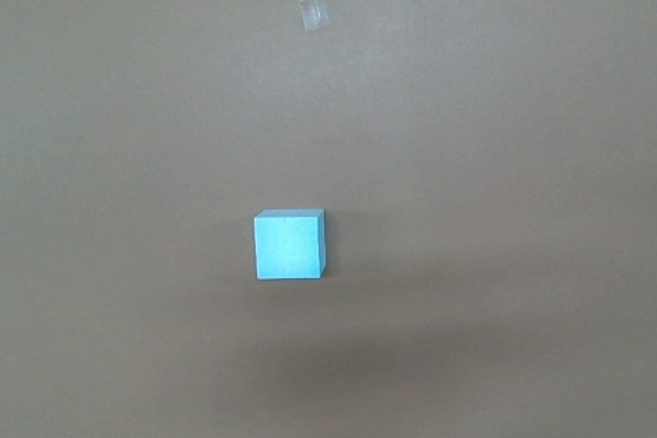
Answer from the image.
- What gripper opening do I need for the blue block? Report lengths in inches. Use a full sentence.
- For the blue block, the width is 2.6 inches.
